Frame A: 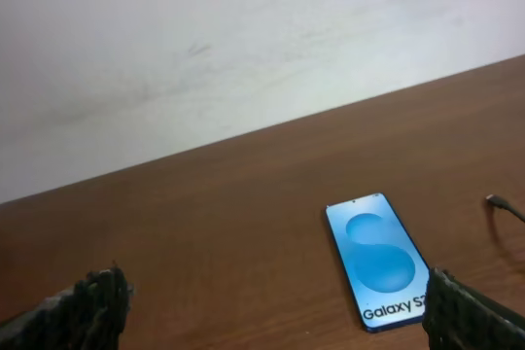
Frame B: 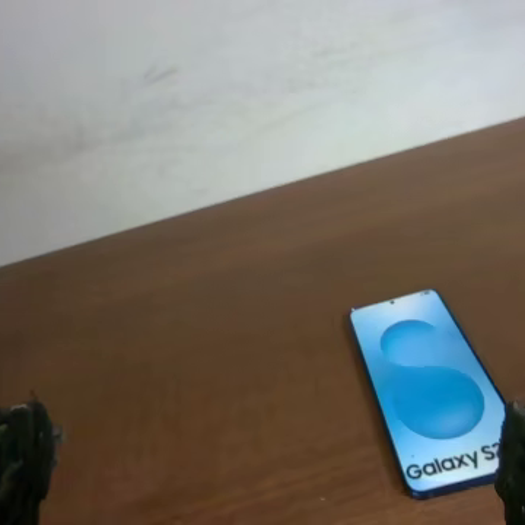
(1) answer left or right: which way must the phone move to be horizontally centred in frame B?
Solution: left
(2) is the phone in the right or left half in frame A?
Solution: right
